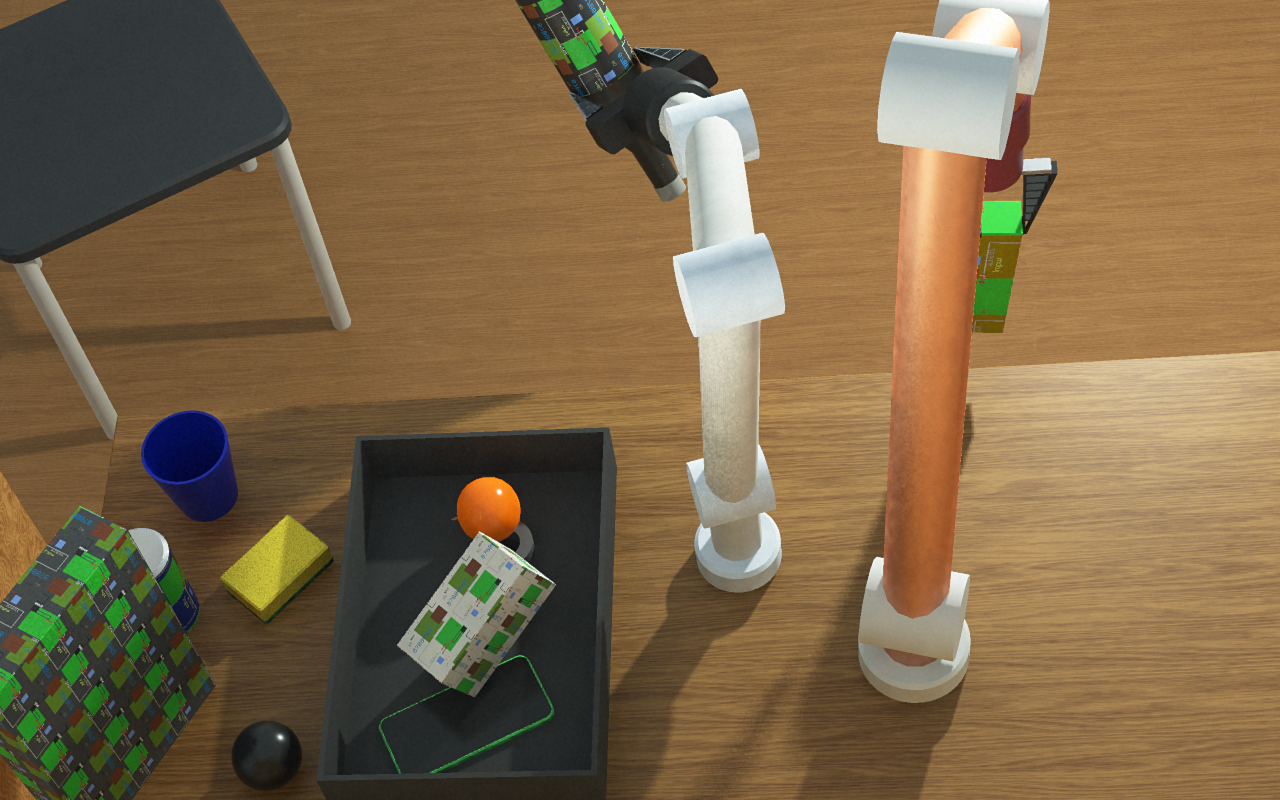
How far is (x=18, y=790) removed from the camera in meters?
2.445

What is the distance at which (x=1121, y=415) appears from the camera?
2211mm

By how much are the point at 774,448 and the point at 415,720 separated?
46.5cm

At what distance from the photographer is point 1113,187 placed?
3.337 metres

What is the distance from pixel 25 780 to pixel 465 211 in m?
1.623

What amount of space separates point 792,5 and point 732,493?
1.797m

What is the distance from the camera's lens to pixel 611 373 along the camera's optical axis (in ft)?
10.595

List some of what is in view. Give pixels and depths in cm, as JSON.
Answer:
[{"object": "sponge", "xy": [277, 569], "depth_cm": 216.9}]

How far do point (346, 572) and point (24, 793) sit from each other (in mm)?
615

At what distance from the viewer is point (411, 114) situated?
356.5cm

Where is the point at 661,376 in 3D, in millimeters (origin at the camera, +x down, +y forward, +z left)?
(-35, 3217, -32)

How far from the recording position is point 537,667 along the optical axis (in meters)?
2.109

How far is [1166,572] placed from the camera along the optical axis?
2.105 metres

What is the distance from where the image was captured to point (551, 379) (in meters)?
3.234

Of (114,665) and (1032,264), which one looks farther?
(1032,264)

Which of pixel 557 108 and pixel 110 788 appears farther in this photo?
pixel 557 108

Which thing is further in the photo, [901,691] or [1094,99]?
[1094,99]

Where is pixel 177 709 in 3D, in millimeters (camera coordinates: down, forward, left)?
(300, 2084, 448)
